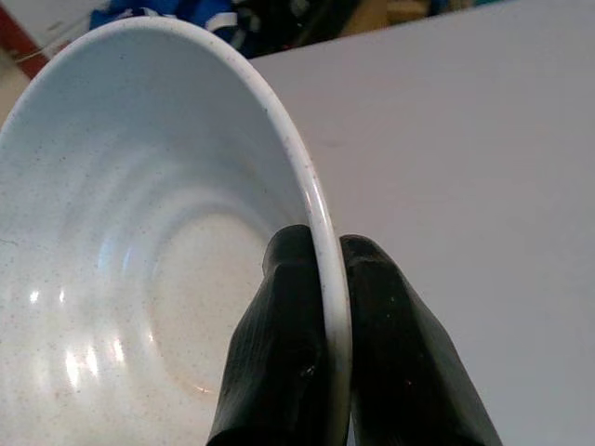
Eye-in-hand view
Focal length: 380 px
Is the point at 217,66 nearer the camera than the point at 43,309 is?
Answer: yes
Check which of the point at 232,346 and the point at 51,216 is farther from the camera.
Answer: the point at 51,216
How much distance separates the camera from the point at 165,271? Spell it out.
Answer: six inches
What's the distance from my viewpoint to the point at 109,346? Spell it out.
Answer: six inches
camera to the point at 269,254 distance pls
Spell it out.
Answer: three inches
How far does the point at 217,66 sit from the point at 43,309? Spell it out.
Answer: five inches
